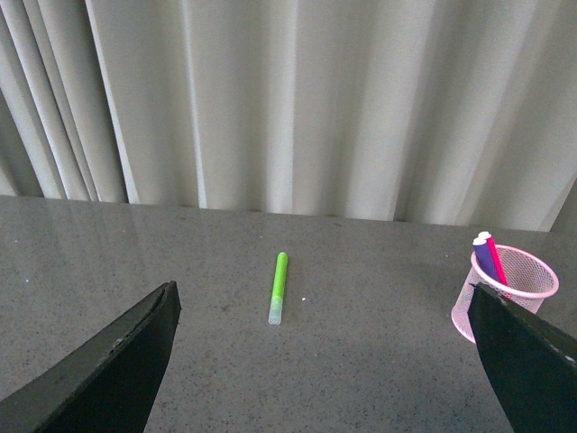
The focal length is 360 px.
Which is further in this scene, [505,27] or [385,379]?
[505,27]

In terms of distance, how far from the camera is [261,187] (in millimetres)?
692

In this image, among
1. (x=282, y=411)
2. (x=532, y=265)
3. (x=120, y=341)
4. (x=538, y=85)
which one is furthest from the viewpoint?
(x=538, y=85)

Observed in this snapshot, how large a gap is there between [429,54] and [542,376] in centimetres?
55.7

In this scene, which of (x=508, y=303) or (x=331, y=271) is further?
(x=331, y=271)

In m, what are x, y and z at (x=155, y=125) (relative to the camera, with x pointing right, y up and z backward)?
(-0.230, 0.167, -0.623)

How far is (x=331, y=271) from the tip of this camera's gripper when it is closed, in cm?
45.1

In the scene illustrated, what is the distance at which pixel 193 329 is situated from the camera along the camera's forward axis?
1.431 feet

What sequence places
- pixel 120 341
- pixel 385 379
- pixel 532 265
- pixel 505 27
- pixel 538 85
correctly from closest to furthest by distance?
pixel 120 341, pixel 385 379, pixel 532 265, pixel 505 27, pixel 538 85

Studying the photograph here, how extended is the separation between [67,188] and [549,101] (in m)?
0.869

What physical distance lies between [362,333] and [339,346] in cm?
3.9

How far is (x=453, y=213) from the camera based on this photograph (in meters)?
0.676

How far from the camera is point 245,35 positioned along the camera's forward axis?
1.776 feet

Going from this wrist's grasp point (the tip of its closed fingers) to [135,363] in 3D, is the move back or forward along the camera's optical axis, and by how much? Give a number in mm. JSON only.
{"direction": "back", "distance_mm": 25}

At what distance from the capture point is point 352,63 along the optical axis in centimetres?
55.5

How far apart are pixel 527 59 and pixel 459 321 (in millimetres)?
407

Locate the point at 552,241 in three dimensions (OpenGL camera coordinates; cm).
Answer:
(48.7, -3.6, -65.7)

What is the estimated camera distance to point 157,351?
8.7cm

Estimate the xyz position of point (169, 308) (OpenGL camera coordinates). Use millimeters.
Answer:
(-31, -23, -93)

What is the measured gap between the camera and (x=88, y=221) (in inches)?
25.49

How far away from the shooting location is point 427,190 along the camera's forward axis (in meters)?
0.678

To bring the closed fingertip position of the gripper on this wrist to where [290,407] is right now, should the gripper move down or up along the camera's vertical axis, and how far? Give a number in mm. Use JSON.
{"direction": "down", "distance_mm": 163}

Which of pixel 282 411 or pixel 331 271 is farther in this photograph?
pixel 331 271

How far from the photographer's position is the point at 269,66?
564 mm

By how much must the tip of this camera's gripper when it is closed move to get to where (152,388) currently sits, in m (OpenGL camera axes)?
(-0.041, -0.019, 0.016)

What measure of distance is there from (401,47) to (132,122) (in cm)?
44.0

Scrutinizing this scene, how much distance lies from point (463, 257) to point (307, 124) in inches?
13.44
